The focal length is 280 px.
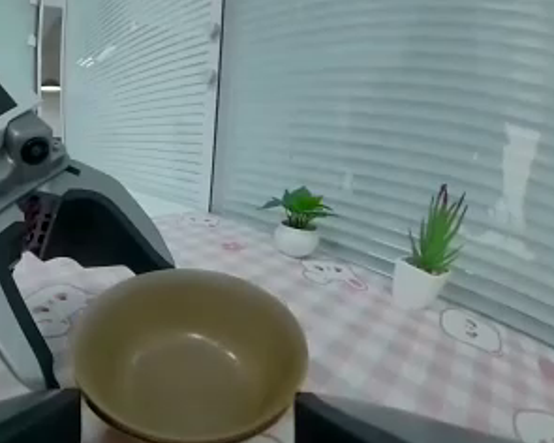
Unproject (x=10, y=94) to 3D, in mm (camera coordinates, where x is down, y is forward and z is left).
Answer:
(-77, 104, 139)

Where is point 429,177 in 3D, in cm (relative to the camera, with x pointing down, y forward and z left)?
(-6.1, 39.0, -20.9)

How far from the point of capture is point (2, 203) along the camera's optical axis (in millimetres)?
103

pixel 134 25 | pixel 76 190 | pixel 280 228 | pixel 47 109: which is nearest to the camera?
pixel 76 190

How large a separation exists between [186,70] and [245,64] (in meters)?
0.172

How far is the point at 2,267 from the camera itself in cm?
9.3

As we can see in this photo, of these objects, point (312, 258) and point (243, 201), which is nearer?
point (312, 258)

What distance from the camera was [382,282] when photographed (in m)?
0.388

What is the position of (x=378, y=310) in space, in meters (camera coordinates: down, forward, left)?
(0.096, 0.313, -0.116)

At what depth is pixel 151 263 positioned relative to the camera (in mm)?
170

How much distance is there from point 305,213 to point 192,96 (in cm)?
39.7

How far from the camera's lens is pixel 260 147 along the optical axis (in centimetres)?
53.3

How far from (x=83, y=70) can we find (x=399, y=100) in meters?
1.207

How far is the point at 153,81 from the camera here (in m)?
0.676

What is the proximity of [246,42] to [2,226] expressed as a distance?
0.541 metres

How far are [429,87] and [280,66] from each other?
0.242 m

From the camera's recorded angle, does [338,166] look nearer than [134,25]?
Yes

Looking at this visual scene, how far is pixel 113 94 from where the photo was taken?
811 millimetres

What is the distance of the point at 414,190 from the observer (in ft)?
1.325

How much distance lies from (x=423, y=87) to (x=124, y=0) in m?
0.910

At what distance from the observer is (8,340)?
3.15 inches

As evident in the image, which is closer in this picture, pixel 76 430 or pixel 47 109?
pixel 76 430

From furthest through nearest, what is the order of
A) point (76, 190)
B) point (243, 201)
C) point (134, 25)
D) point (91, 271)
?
point (134, 25), point (243, 201), point (91, 271), point (76, 190)
